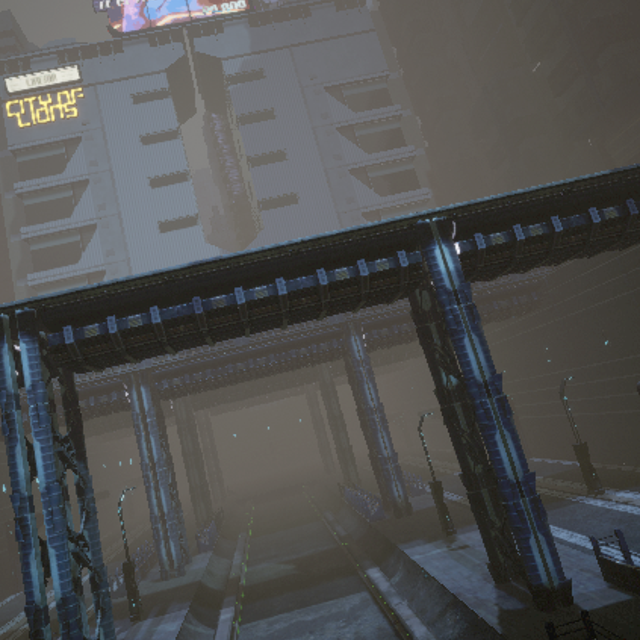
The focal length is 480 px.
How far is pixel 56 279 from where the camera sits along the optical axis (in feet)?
177

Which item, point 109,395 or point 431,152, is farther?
point 431,152

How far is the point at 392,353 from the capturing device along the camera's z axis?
46173 millimetres

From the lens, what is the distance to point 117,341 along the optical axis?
14395mm

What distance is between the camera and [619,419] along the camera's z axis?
94.7 feet

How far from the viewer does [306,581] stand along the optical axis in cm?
2454

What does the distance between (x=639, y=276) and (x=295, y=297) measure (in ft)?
62.5

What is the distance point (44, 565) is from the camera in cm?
1344

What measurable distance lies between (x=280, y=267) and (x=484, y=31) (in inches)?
2157

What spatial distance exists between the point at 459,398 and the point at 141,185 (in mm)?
52154

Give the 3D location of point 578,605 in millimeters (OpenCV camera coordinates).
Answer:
(7134, 7992, 14146)

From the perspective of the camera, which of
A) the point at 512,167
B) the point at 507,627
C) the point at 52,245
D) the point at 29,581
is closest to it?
the point at 29,581

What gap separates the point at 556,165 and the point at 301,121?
98.1ft

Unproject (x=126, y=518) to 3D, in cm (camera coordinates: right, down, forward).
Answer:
(-2539, 2579, 6036)

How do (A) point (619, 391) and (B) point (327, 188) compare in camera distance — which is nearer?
(A) point (619, 391)

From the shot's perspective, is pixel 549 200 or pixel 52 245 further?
pixel 52 245

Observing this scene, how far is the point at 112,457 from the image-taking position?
60.5 meters

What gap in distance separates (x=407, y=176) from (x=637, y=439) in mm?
43062

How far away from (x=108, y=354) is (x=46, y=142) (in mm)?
56093

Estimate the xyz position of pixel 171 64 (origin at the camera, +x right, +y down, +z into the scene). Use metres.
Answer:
(-19.60, -33.41, 62.26)

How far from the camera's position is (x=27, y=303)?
45.4 ft

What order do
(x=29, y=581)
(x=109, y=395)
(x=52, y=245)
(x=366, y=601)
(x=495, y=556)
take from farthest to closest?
(x=52, y=245), (x=109, y=395), (x=366, y=601), (x=495, y=556), (x=29, y=581)

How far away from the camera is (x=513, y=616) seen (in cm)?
1427
